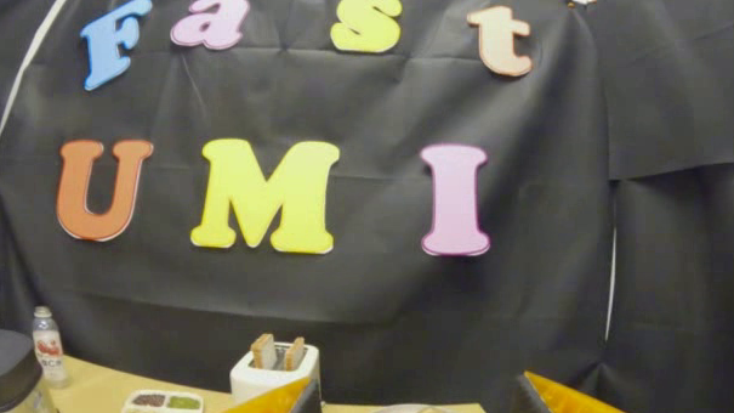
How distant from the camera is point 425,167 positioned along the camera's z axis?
0.97 meters

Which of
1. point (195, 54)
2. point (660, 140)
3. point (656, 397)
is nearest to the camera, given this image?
point (656, 397)

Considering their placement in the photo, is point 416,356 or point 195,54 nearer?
point 416,356

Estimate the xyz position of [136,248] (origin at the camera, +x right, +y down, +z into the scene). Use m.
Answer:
(-0.595, 0.109, 0.871)

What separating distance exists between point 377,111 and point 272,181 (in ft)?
1.13

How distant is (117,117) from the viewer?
0.91 m

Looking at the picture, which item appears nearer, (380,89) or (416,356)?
(416,356)

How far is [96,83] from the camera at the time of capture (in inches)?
36.47

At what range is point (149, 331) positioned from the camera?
836 millimetres

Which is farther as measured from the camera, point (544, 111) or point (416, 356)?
point (544, 111)

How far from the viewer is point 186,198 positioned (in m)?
0.92

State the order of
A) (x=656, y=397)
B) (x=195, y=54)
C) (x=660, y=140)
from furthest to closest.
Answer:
1. (x=195, y=54)
2. (x=660, y=140)
3. (x=656, y=397)

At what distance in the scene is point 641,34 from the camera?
84.9cm

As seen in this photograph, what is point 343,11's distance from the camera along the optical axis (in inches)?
41.84

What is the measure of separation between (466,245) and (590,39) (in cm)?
93.4

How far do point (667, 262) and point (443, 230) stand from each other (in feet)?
1.92

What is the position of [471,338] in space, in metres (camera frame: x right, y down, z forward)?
(0.254, 0.367, 0.884)

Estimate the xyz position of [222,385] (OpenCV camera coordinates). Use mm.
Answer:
(-374, 495, 833)

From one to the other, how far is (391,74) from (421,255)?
56.8 centimetres

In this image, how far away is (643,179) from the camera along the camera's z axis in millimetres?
852

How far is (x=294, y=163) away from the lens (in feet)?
3.17

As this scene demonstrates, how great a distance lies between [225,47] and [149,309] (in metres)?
0.83

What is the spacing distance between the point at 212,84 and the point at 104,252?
58.3 cm
